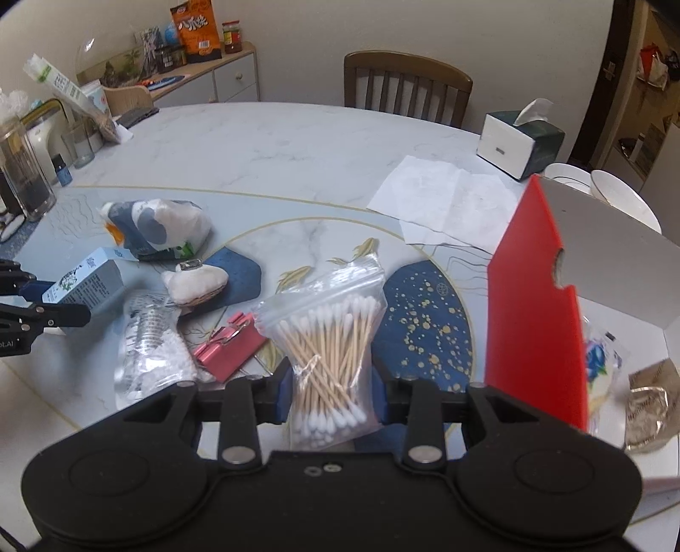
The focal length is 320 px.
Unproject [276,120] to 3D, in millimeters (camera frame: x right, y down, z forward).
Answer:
(-97, -286, 473)

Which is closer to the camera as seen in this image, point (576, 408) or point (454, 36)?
point (576, 408)

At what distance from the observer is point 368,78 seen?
0.95 meters

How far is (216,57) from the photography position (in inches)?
32.03

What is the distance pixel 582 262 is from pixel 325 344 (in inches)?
9.96

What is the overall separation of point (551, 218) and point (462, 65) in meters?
1.04

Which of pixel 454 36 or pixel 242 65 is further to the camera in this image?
pixel 242 65

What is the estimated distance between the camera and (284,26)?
84.2 cm

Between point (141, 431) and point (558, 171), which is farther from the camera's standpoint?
point (558, 171)

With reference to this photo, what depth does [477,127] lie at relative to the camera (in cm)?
99.0

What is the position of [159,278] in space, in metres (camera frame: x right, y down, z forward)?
(-0.162, -0.011, 0.263)

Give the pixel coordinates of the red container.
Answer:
(532, 297)

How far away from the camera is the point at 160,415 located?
76mm

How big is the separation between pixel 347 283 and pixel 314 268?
0.12 meters

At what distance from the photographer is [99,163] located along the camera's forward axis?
0.42 meters

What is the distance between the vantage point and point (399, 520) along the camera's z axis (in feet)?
0.13

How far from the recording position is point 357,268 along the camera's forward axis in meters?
0.16

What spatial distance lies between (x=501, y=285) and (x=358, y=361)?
15.9 cm
